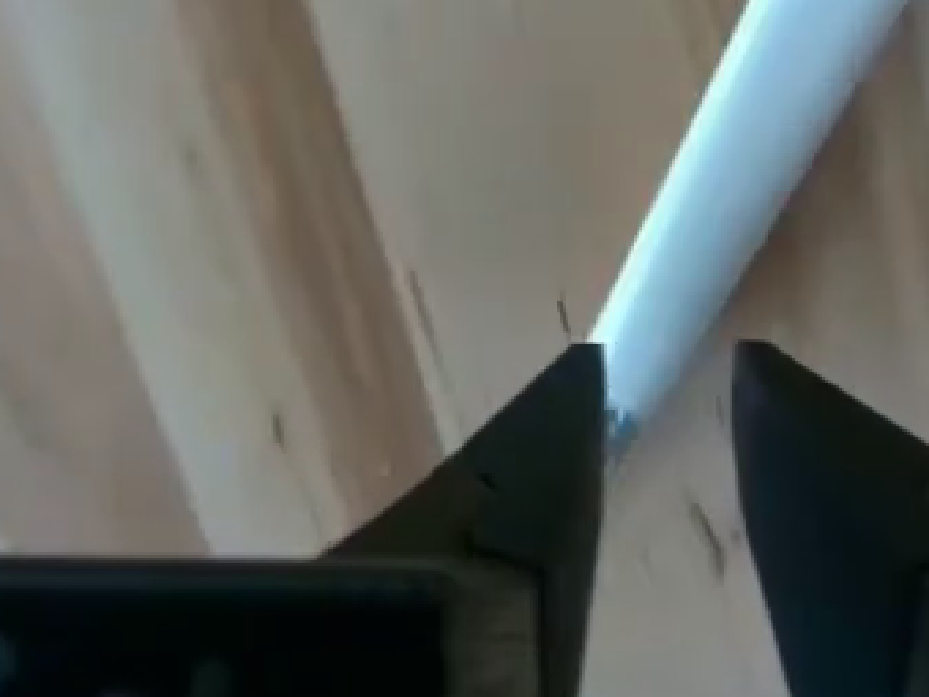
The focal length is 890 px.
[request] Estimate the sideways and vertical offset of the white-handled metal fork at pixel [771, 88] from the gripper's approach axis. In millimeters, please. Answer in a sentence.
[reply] The in-plane displacement from the gripper axis to the white-handled metal fork at pixel [771, 88] amounts to 11 millimeters right and 34 millimeters up.
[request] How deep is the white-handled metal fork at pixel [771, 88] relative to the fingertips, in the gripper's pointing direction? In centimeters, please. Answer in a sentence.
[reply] The axial distance from the jaws to the white-handled metal fork at pixel [771, 88] is 1.3 centimeters.
